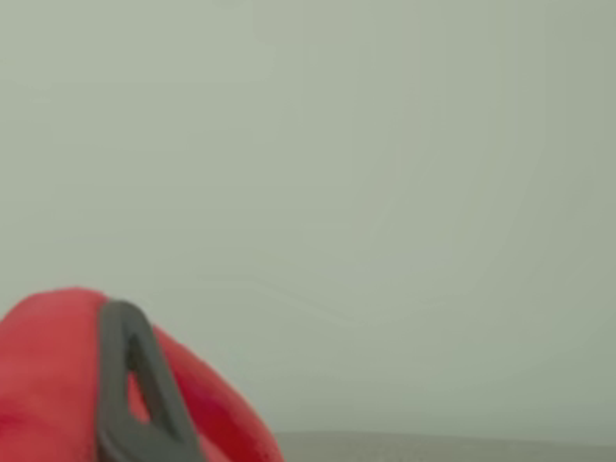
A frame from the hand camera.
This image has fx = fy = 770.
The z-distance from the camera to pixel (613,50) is fifty-five centimetres.
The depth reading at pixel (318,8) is fifty-one centimetres.
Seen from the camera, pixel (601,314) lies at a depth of sixty-three centimetres.
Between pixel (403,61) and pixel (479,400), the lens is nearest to pixel (403,61).
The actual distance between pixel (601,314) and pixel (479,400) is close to ten centimetres.
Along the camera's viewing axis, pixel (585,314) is sixty-two centimetres out.
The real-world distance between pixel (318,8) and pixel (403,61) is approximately six centimetres.
